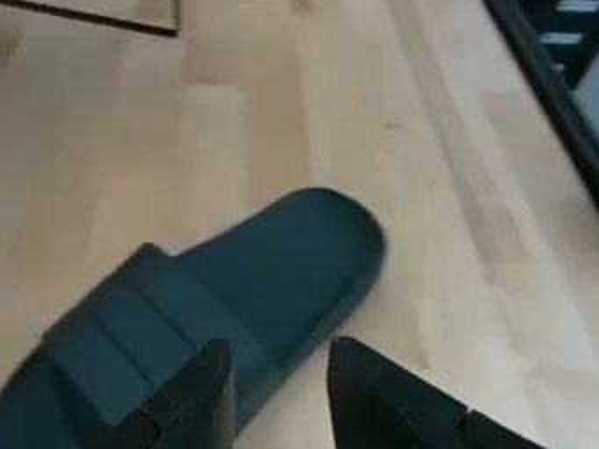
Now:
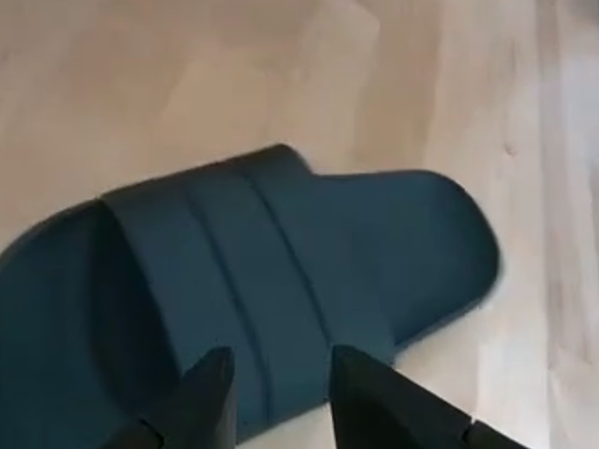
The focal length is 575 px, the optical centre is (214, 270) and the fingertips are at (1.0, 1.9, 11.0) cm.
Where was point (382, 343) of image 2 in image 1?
[264, 367]
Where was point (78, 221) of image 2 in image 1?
[33, 366]
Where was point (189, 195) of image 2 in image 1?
[92, 314]
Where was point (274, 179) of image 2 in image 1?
[147, 273]
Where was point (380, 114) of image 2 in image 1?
[264, 158]
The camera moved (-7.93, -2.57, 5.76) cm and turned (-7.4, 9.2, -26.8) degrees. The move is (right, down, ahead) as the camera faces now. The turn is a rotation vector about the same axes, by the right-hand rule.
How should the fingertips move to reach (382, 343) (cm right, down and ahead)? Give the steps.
Match in image 1: (264, 367)
Lens distortion: small
With the camera's turn undone = (264, 367) rotated by (7.4, -9.2, 26.8) degrees = (143, 285)
Shift in x = 143 - 382 = -239 px
Pixels from centre = 143 - 214 = -71 px
Depth = (focal length * move right - pixels from centre * move ahead) / shift = (575 * (-7.93) - (-71) * 5.76) / (-239) = (-4559.75 - (-408.96)) / (-239) = -4150.79 / (-239) = 17.4 cm
Right of the camera = (x - centre x) * depth / focal length = (382 - 214) * 17.4 / 575 = 5.1 cm
Down from the camera = (y - centre y) * depth / focal length = (343 - 270) * 17.4 / 575 = 2.2 cm
From the fingertips = (right, down, depth) - fingertips = (5.1, 2.2, 17.4) - (1.0, 1.9, 11.0) = (4.1, 0.3, 6.4) cm
Would closing now pinch that exact spot? no
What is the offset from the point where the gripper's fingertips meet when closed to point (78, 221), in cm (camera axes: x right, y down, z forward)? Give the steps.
Match in image 1: (33, 366)
Lens distortion: small
With the camera's turn undone = (33, 366) rotated by (7.4, -9.2, 26.8) degrees = (-79, 178)
Shift in x = -79 - 78 = -157 px
Pixels from centre = -79 - 214 = -293 px
Depth = (focal length * move right - pixels from centre * move ahead) / shift = (575 * (-7.93) - (-293) * 5.76) / (-157) = (-4559.75 - (-1687.68)) / (-157) = -2872.07 / (-157) = 18.3 cm
Right of the camera = (x - centre x) * depth / focal length = (78 - 214) * 18.3 / 575 = -4.3 cm
Down from the camera = (y - centre y) * depth / focal length = (221 - 270) * 18.3 / 575 = -1.6 cm
From the fingertips = (right, down, depth) - fingertips = (-4.3, -1.6, 18.3) - (1.0, 1.9, 11.0) = (-5.3, -3.5, 7.3) cm
Would closing now pinch that exact spot? no
